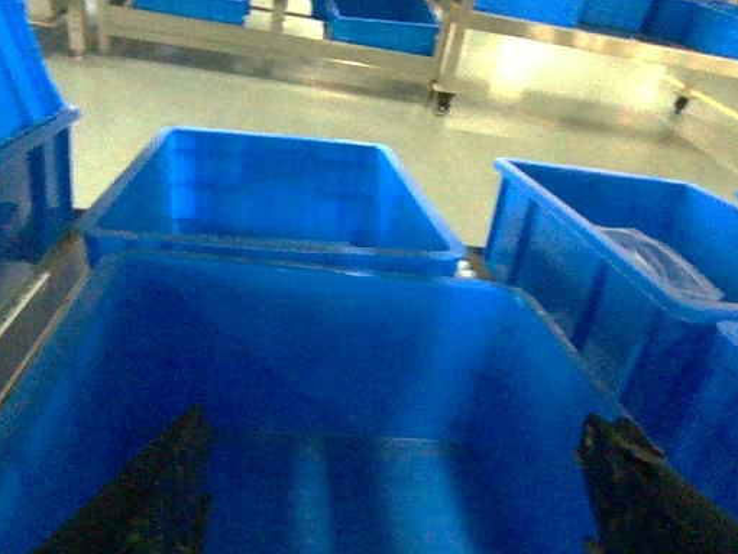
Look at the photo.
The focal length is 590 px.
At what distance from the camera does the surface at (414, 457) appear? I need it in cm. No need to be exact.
approximately 49 centimetres
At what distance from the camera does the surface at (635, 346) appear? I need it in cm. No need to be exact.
approximately 54 centimetres
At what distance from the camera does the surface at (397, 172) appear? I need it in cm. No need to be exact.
approximately 74 centimetres
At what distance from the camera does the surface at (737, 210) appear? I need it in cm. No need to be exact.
approximately 86 centimetres
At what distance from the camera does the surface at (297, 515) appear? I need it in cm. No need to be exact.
approximately 42 centimetres
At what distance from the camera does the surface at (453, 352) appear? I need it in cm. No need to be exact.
approximately 48 centimetres
